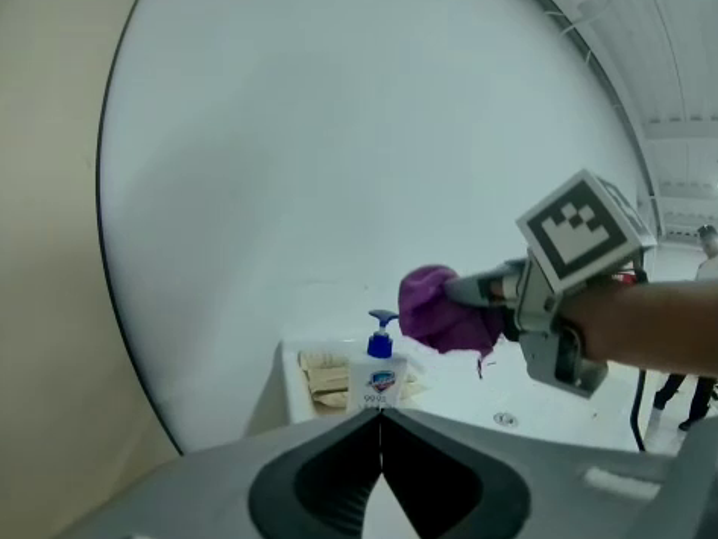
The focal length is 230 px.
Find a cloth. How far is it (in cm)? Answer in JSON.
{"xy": [440, 324], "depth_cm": 25.5}
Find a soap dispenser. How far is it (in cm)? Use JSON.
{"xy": [377, 375], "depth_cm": 26.2}
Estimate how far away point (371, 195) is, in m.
0.472
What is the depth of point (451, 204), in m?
0.563
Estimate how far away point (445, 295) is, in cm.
26.0
